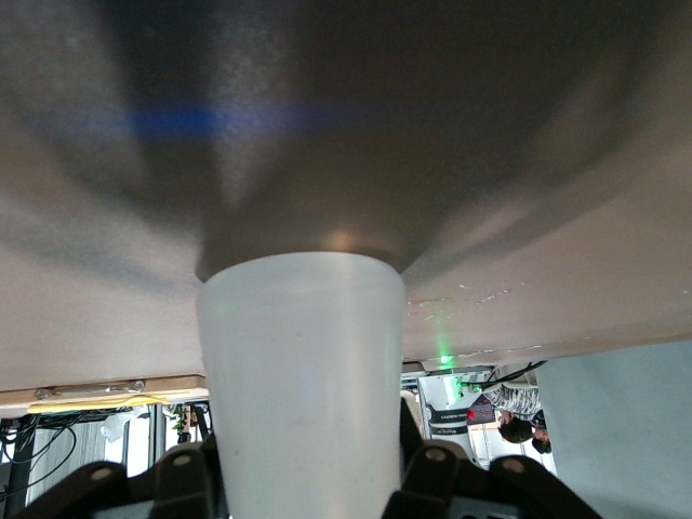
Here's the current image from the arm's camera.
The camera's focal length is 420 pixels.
What's the range from the camera to the whitish bottle @ column 304, row 369, in centimeters?
11.1
How far does the whitish bottle @ column 304, row 369 sit from the point at column 233, row 465, in centimeters?
3.6
How long would a straight line from the point at column 635, row 178 to the point at column 32, row 248 be, in centimeters?
14.5
Range to the point at column 347, row 378, in centimeters?
11.4
Estimate how far from the lens the point at column 471, row 63 is. In centimeters, please.
5.7
What's the distance from my viewpoint to the point at column 32, row 248, in centimeters?
10.2
Say how far the point at column 347, row 378 is from the point at column 72, row 298. In centimeters, please.
10.5
How far from the camera would you say the point at column 635, row 178 is, in centimeters?
9.6
